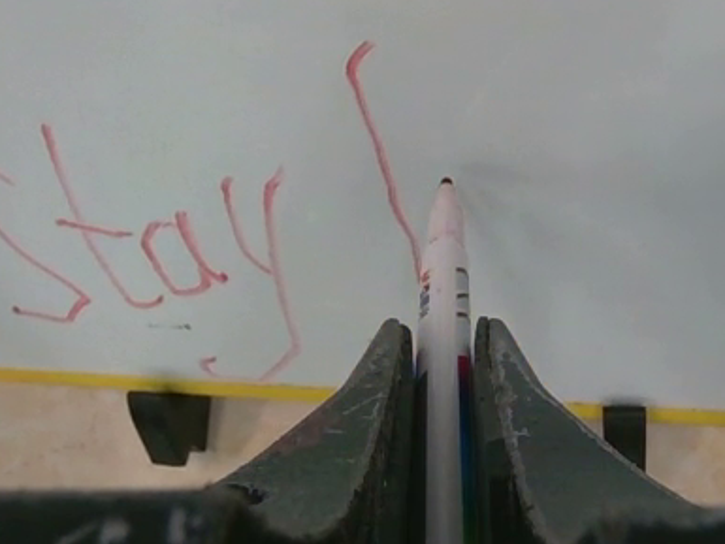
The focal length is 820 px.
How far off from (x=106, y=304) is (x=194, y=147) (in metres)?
0.07

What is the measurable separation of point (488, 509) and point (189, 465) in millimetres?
241

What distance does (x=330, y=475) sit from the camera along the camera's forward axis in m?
0.08

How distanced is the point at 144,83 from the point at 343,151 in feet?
0.18

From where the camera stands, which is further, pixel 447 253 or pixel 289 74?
pixel 289 74

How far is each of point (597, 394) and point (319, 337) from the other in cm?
9.1

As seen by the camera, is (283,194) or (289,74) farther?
(283,194)

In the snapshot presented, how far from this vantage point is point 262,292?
260mm

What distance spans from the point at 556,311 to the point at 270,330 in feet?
0.30

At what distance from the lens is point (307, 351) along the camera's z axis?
0.892ft

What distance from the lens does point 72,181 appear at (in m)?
0.25

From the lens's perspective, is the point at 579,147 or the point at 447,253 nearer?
the point at 447,253

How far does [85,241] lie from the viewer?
0.26 metres

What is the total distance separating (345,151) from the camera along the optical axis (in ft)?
0.72

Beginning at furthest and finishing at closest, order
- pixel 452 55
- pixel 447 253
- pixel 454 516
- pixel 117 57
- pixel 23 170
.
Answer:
pixel 23 170
pixel 117 57
pixel 452 55
pixel 447 253
pixel 454 516

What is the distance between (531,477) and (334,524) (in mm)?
25

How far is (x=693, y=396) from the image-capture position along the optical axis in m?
0.24

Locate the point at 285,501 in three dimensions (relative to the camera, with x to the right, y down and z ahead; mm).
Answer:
(-6, 20, 74)

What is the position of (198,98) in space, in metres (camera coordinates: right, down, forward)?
(-0.043, -0.046, 0.221)

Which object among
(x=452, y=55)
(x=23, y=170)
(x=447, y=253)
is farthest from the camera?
(x=23, y=170)

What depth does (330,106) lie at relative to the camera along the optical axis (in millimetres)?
213

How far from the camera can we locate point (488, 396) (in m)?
0.11

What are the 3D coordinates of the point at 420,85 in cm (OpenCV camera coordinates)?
(1.5, -4.7, 20.3)
